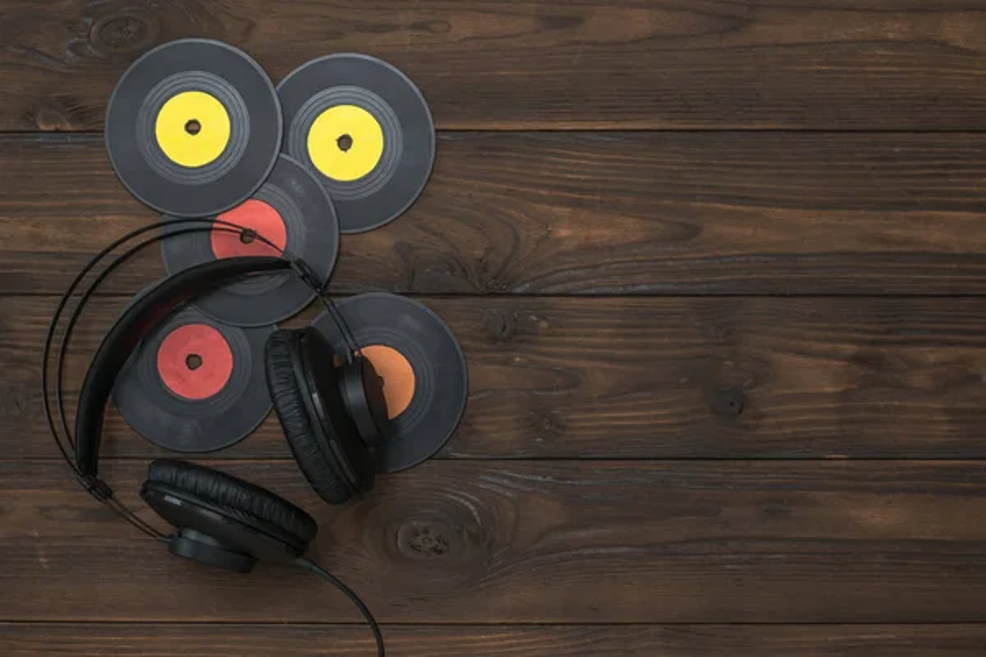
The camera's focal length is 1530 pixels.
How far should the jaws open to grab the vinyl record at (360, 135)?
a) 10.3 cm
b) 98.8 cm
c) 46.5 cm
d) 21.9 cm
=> a) 10.3 cm
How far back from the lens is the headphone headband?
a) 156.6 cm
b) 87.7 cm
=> b) 87.7 cm
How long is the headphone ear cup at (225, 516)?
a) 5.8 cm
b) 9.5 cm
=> b) 9.5 cm
